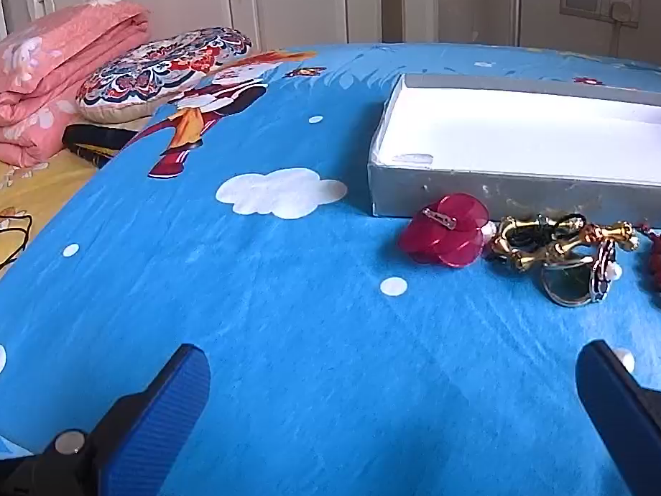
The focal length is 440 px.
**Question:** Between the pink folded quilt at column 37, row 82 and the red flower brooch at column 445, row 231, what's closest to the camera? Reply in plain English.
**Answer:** Looks like the red flower brooch.

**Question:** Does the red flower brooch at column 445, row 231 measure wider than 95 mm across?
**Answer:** no

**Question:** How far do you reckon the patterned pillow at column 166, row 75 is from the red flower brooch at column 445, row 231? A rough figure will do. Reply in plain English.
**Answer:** Roughly 662 mm.

